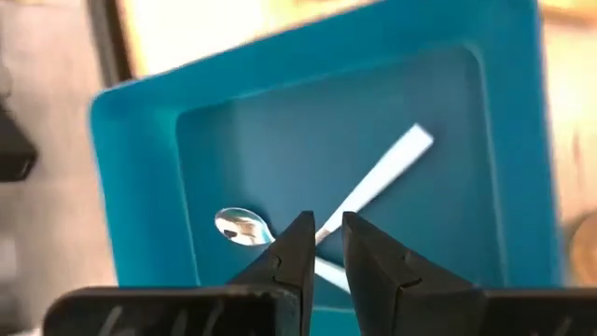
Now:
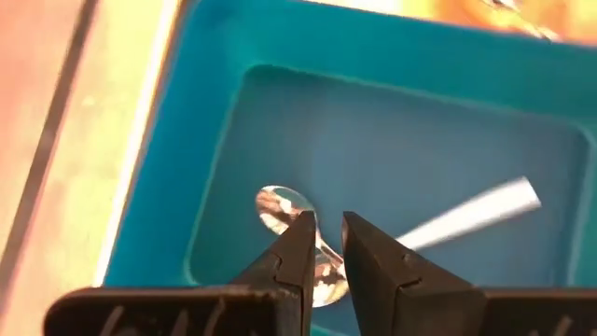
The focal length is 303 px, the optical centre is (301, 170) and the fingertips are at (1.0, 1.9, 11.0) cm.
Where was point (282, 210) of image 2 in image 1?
[241, 226]
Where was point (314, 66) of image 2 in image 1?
[223, 96]
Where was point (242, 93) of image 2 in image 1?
[179, 137]
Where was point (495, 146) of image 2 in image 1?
[390, 97]
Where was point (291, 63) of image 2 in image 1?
[205, 102]
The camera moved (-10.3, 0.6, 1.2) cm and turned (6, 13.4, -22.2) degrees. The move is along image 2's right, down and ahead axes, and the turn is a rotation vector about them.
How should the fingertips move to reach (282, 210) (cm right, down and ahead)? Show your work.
In image 1: (241, 226)
Lens distortion: small
With the camera's turn undone = (241, 226) rotated by (-6, -13.4, 22.2) degrees = (136, 221)
Disparity in x = 136 - 282 = -146 px
Pixels from centre = 136 - 301 = -165 px
Depth = (focal length * move right - pixels from centre * move ahead) / disparity = (303 * (-10.3) - (-165) * 1.2) / (-146) = (-3120.9 - (-198)) / (-146) = -2922.9 / (-146) = 20.0 cm
Right of the camera = (x - centre x) * depth / focal length = (282 - 301) * 20.0 / 303 = -1.3 cm
Down from the camera = (y - centre y) * depth / focal length = (210 - 170) * 20.0 / 303 = 2.6 cm
From the fingertips = (right, down, depth) - fingertips = (-1.3, 2.6, 20.0) - (1.0, 1.9, 11.0) = (-2.3, 0.7, 9.0) cm
Between the fingers? no
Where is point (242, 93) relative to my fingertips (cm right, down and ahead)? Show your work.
In image 1: (179, 137)
Lens distortion: small
With the camera's turn undone = (179, 137) rotated by (-6, -13.4, 22.2) degrees = (110, 103)
Disparity in x = 110 - 242 = -132 px
Pixels from centre = 110 - 301 = -191 px
Depth = (focal length * move right - pixels from centre * move ahead) / disparity = (303 * (-10.3) - (-191) * 1.2) / (-132) = (-3120.9 - (-229.2)) / (-132) = -2891.7 / (-132) = 21.9 cm
Right of the camera = (x - centre x) * depth / focal length = (242 - 301) * 21.9 / 303 = -4.3 cm
Down from the camera = (y - centre y) * depth / focal length = (93 - 170) * 21.9 / 303 = -5.6 cm
From the fingertips = (right, down, depth) - fingertips = (-4.3, -5.6, 21.9) - (1.0, 1.9, 11.0) = (-5.3, -7.5, 10.9) cm
Between the fingers? no
